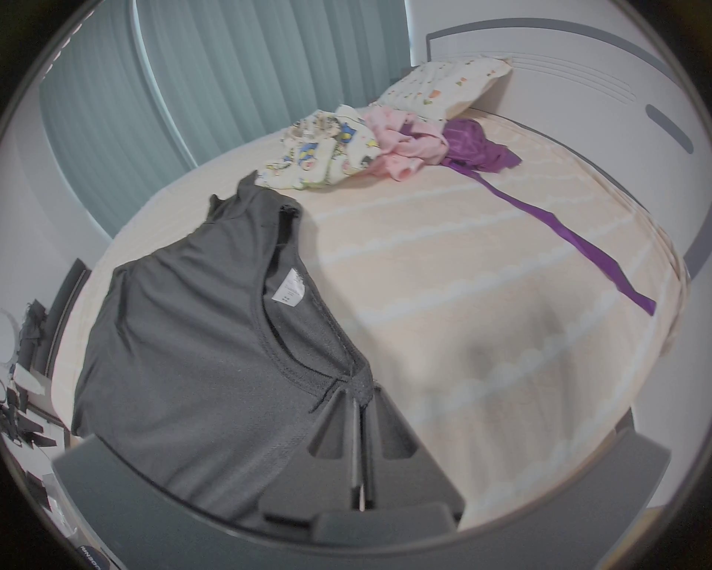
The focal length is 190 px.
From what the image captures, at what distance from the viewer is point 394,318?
147mm

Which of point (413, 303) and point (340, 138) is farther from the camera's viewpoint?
point (340, 138)

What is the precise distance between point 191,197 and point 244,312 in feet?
2.02

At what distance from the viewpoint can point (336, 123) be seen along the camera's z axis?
240 mm

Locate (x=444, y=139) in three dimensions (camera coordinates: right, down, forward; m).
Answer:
(0.155, -0.252, 0.265)

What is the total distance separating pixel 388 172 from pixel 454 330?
26.1 centimetres

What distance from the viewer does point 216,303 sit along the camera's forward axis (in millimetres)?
160

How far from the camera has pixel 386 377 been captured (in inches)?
4.84

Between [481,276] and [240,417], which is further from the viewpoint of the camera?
[481,276]

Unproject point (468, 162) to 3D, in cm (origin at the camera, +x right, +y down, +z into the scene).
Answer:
(19.2, -20.8, 26.4)

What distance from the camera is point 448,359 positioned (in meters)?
0.12

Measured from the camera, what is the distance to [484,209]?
210 mm

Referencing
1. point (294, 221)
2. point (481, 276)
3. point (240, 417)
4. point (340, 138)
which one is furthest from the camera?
point (340, 138)

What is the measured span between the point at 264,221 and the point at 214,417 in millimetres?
208

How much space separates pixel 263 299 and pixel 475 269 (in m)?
0.19

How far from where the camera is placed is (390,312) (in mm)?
151

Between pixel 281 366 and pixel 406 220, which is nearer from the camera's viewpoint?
pixel 281 366

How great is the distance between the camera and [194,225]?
321 millimetres

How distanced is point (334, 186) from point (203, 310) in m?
0.26

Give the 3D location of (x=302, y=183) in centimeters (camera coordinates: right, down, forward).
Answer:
(-8.5, -16.1, 27.7)

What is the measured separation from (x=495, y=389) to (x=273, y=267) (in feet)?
0.68

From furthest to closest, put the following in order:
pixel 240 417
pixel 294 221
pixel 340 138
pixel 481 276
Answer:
pixel 340 138 > pixel 294 221 > pixel 481 276 > pixel 240 417

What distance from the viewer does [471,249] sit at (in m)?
0.17
